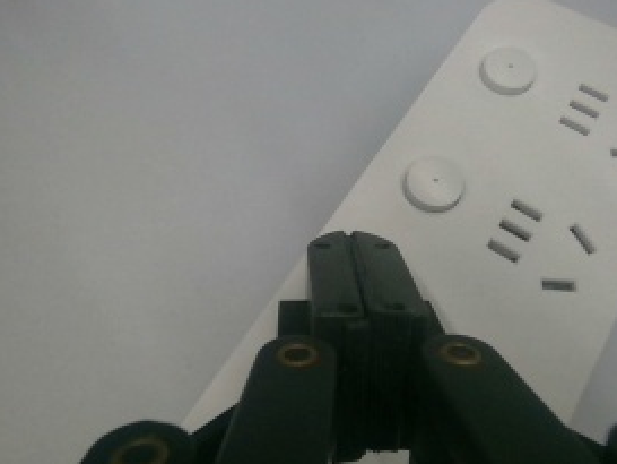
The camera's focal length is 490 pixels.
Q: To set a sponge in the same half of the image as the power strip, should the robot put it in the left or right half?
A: right
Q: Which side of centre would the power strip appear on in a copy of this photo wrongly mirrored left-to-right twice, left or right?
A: right
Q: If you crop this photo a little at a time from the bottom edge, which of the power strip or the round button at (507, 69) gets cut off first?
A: the power strip
